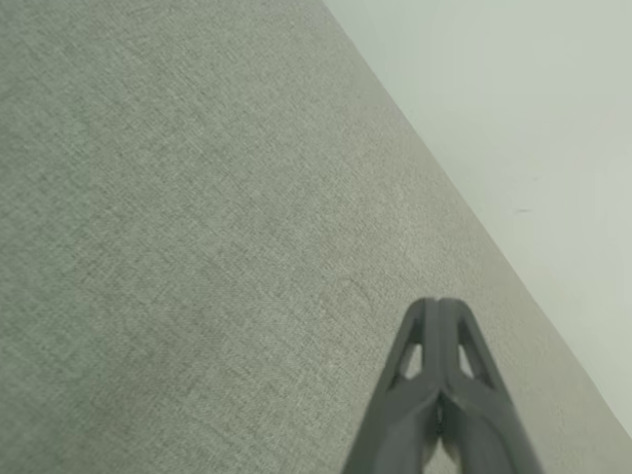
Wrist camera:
Depth estimate for the spot at pixel <294, 201>, please. (in cm)

Roughly 24.4 centimetres

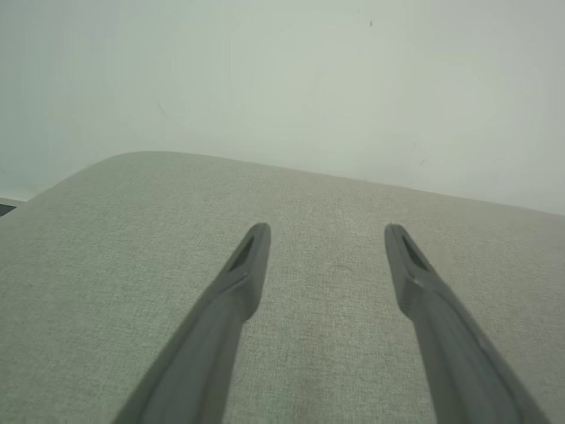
Depth estimate for the spot at pixel <169, 36>, please. (in cm)

Roughly 58.8 centimetres

